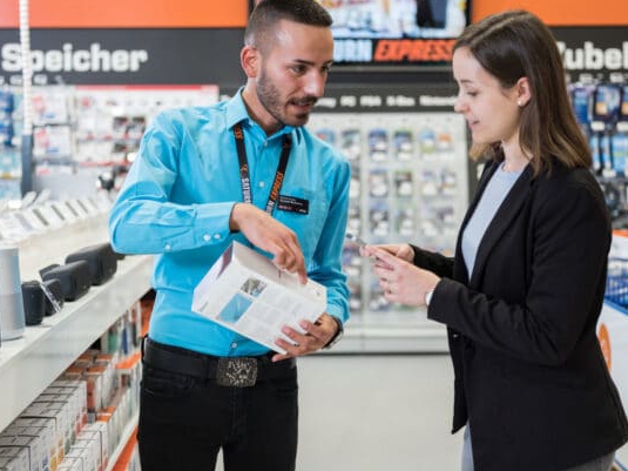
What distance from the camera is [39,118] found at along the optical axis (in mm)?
8303

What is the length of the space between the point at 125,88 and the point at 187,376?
6.97 metres

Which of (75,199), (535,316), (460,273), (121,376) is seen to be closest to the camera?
(535,316)

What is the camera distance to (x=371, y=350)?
306 inches

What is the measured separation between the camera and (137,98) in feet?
28.1

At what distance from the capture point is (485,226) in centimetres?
204

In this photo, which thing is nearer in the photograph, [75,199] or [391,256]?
[391,256]

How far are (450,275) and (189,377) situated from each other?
0.76m

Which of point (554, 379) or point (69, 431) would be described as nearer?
point (554, 379)

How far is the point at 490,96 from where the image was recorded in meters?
1.90

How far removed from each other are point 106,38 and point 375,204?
3253mm

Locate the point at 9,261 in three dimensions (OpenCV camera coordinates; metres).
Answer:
(-0.71, 0.06, 2.04)

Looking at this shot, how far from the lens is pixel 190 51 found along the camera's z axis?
8.84m

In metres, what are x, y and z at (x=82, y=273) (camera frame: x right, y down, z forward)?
(-0.76, 0.12, 2.87)

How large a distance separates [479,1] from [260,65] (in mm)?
7311

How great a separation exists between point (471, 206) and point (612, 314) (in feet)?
8.80

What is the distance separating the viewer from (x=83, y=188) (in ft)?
20.5

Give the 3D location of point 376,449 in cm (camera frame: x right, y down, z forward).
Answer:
(37, 128, 523)

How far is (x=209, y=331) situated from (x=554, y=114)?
939 millimetres

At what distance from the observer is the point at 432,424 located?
18.7ft

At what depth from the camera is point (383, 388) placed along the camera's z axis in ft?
21.7

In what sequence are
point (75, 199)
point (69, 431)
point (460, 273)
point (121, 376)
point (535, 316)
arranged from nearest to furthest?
point (535, 316) → point (460, 273) → point (69, 431) → point (121, 376) → point (75, 199)

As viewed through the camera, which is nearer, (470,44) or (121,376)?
(470,44)
